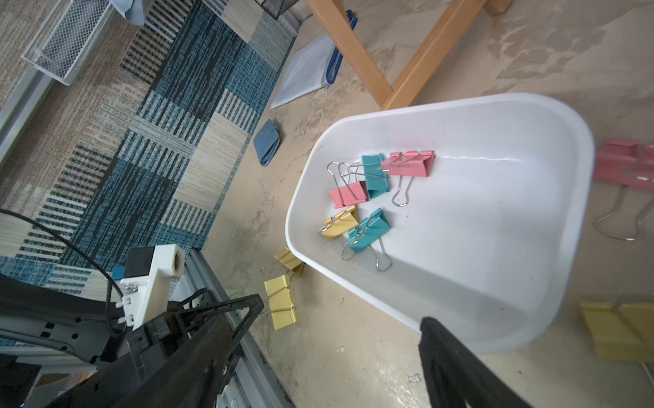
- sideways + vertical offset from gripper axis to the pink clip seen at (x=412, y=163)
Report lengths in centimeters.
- Right: 9.4 cm / up: 1.2 cm.
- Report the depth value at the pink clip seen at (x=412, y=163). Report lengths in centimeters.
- Roughly 24.6 cm.
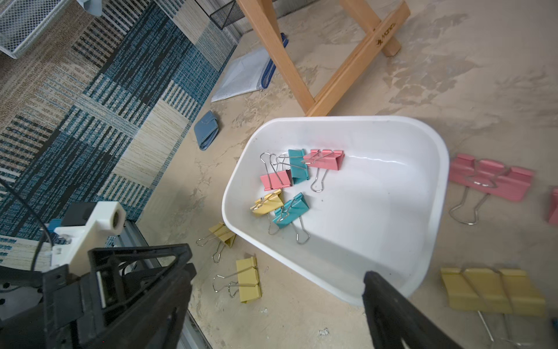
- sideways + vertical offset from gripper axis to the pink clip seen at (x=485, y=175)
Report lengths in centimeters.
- Right: 18.4 cm / up: 0.9 cm.
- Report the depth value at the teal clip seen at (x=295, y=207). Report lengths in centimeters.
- Roughly 27.0 cm.
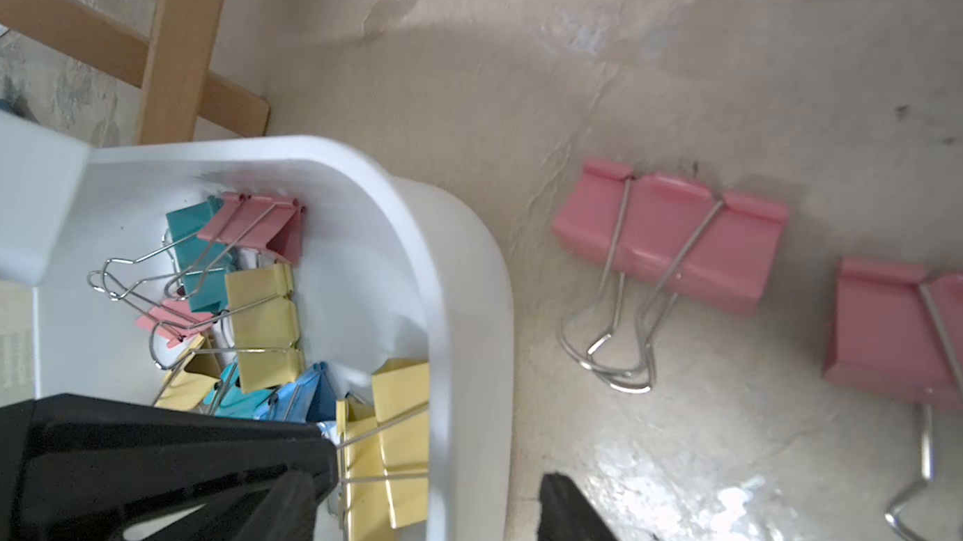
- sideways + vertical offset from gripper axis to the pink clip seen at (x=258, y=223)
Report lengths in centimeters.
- Left: 7.5 cm / up: 0.1 cm.
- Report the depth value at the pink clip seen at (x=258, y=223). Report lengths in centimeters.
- Roughly 20.7 cm.
